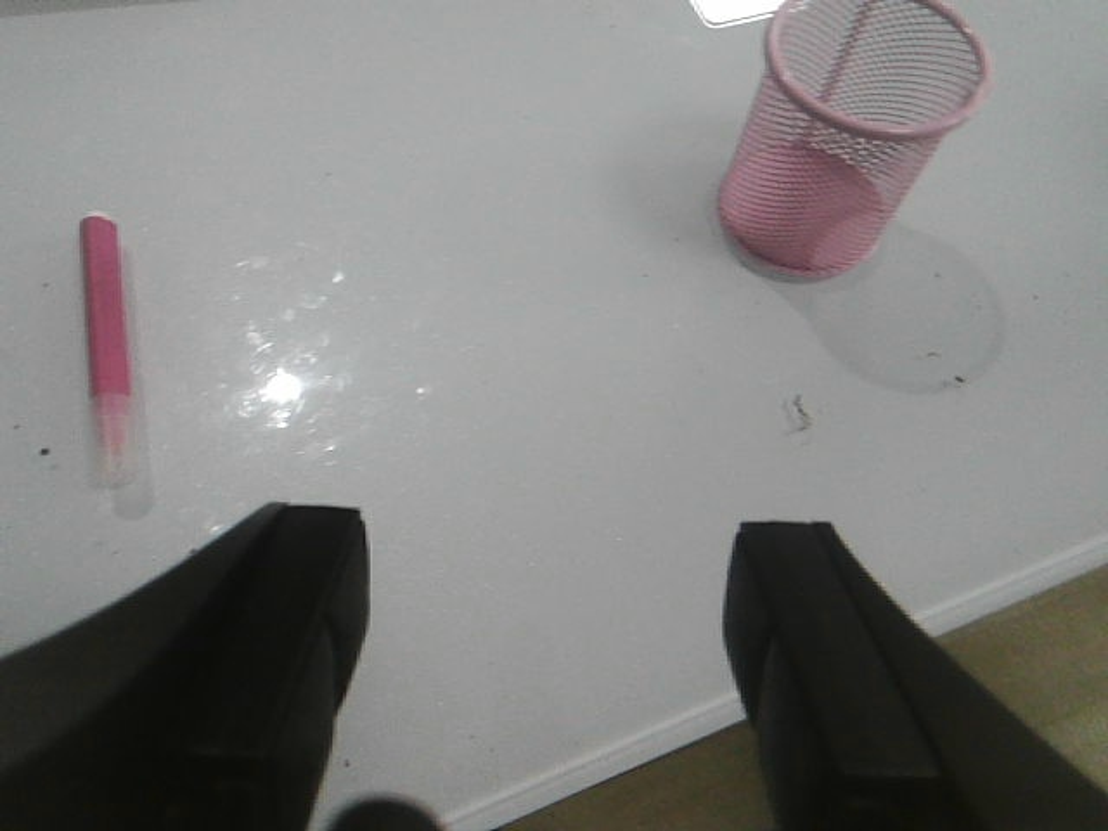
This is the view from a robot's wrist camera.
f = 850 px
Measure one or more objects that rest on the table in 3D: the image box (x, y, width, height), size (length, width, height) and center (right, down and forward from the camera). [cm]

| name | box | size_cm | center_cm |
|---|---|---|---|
| pink marker | [80, 213, 52, 273] | [12.3, 1.5, 1.5] | [-18.7, -3.1, 36.1] |

